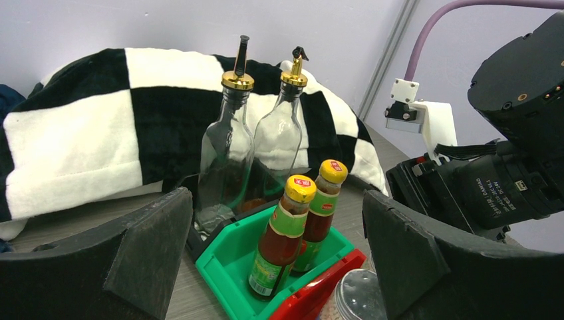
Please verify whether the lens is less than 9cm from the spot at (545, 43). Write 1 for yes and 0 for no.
0
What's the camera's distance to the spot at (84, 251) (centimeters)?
Roughly 7.0cm.
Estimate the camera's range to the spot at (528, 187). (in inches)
Roughly 7.6in.
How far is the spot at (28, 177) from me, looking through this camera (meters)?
Roughly 0.347m.
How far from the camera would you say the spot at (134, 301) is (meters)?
Roughly 0.091m.
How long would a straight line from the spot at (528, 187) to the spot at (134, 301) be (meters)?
Roughly 0.241m.
